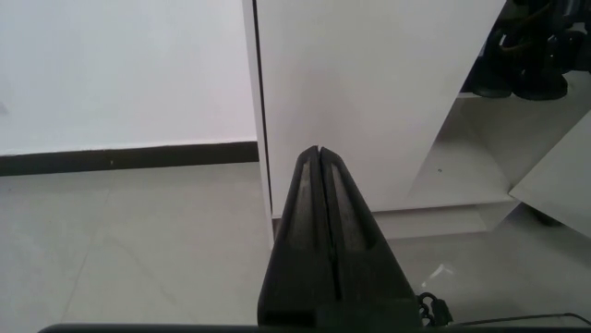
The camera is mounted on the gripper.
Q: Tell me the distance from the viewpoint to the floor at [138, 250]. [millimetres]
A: 625
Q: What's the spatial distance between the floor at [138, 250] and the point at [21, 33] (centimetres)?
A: 44
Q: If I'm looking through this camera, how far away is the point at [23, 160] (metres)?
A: 0.68
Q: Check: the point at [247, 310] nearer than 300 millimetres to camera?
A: no
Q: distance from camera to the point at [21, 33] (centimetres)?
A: 50
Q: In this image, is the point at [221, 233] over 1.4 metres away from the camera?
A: no
